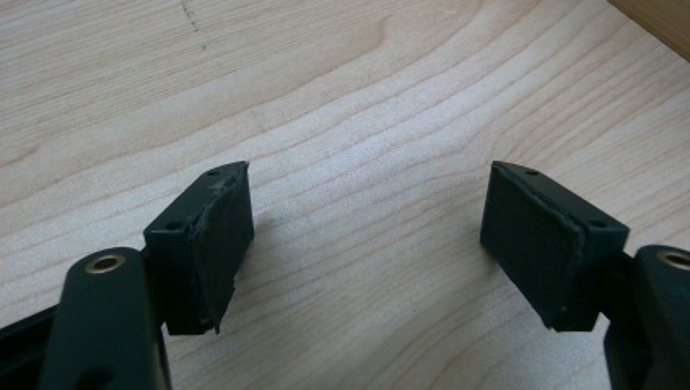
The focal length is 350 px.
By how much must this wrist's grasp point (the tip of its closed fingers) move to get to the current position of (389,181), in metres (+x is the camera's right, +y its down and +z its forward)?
(0.004, -0.006, 0.000)

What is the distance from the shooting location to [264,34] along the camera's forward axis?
13.9 centimetres

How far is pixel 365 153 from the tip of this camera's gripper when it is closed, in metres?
0.02

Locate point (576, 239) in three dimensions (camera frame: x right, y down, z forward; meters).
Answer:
(0.042, 0.008, 0.063)

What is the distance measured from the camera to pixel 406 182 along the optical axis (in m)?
0.11

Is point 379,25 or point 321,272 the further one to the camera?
point 379,25

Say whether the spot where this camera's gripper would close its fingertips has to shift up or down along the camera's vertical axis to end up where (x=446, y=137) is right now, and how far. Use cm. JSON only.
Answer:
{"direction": "up", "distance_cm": 2.2}

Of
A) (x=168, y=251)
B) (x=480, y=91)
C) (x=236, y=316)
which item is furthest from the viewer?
(x=480, y=91)

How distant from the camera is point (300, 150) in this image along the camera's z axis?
4.57 inches

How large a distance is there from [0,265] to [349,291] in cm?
9.7

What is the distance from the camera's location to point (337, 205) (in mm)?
108

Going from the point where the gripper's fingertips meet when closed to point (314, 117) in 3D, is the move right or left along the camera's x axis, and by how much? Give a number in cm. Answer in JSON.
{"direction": "left", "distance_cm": 2.0}

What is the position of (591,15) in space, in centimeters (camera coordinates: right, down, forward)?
(10.3, -7.5, 14.6)

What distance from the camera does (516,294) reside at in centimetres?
9.7

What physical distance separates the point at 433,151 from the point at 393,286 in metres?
0.05

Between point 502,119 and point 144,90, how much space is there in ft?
0.42

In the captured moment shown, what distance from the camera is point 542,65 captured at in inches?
5.27

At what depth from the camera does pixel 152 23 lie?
14.0cm

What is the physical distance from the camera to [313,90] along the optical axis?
127 mm

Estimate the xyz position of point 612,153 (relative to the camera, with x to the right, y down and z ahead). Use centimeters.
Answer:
(9.0, -1.4, 11.7)

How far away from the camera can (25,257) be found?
9.9cm

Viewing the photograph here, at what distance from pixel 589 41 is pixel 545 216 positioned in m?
0.11

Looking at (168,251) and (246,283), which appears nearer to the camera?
(168,251)

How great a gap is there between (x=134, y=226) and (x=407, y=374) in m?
0.09

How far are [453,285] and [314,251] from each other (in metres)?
0.04

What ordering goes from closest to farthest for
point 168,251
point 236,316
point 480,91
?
point 168,251
point 236,316
point 480,91

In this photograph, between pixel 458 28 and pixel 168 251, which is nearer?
pixel 168 251
